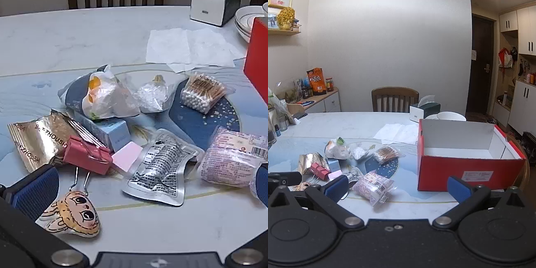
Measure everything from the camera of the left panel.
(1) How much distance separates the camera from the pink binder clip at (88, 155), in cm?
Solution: 32.4 cm
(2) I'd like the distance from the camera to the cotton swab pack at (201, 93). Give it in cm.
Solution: 44.9 cm
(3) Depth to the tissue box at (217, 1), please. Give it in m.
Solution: 0.678 m
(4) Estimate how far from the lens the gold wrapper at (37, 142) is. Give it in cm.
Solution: 33.2 cm
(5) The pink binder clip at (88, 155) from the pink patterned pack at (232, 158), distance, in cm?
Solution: 15.6 cm
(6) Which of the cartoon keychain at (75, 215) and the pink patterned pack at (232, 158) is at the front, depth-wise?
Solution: The cartoon keychain
